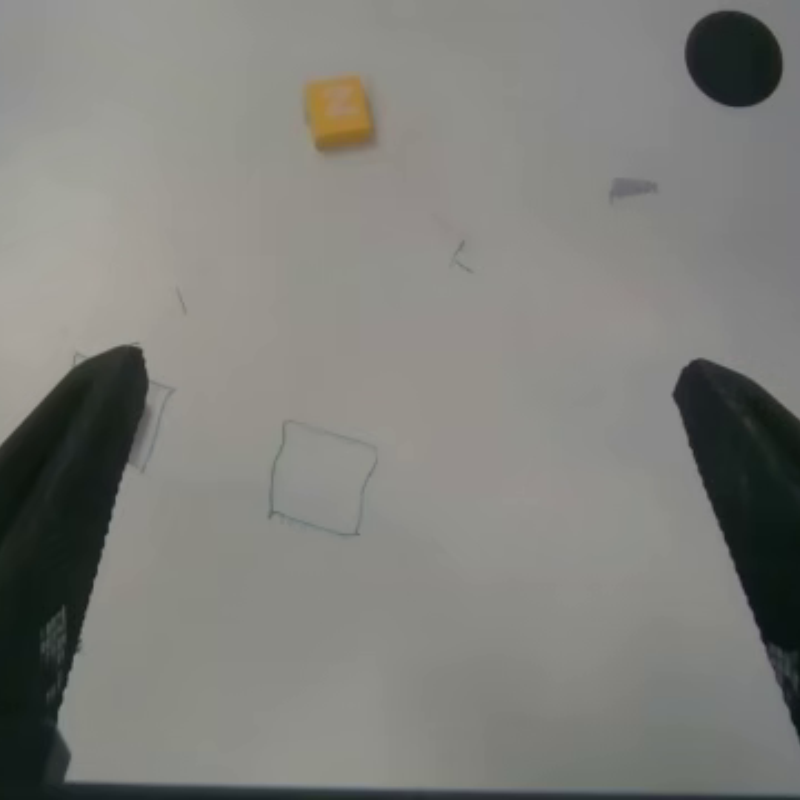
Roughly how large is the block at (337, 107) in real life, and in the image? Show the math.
Actual size ≈ 3.5 cm
Edge pixels: (333, 78), (344, 146)
Apparent size = √((344 - 333)² + (146 - 78)²) = 69 px
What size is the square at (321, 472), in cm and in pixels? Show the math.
Actual size ≈ 4.7 cm
Edge pixels: (308, 525), (332, 434)
Apparent size = √((332 - 308)² + (525 - 434)²) = 94 px
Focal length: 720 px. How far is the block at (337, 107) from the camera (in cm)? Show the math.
Distance from the camera = focal length × actual size / apparent size = 720 × 3.5 / 69 = 36.5 cm
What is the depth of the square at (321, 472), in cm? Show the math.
Distance from the camera = focal length × actual size / apparent size = 720 × 4.7 / 94 = 36.0 cm
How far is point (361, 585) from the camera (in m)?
0.363
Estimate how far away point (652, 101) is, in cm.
40.4
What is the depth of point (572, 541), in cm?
37.5
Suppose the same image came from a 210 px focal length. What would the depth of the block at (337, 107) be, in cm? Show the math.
Distance from the camera = focal length × actual size / apparent size = 210 × 3.5 / 69 = 10.7 cm
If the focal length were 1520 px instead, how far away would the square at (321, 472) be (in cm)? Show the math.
Distance from the camera = focal length × actual size / apparent size = 1520 × 4.7 / 94 = 76.0 cm
